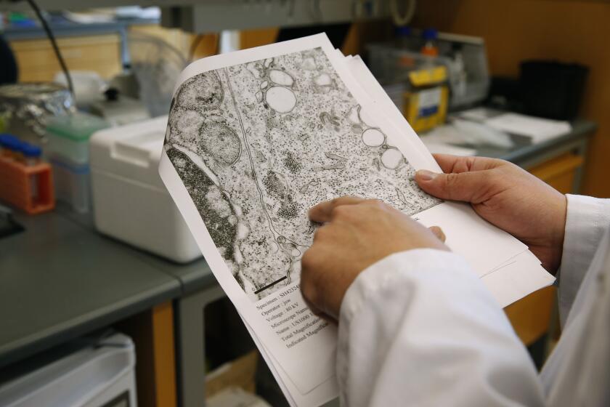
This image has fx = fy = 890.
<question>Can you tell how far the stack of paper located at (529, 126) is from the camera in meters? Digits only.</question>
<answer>2.08</answer>
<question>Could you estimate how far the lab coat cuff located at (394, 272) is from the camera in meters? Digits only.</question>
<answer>0.85</answer>
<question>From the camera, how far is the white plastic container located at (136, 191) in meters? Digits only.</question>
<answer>1.34</answer>
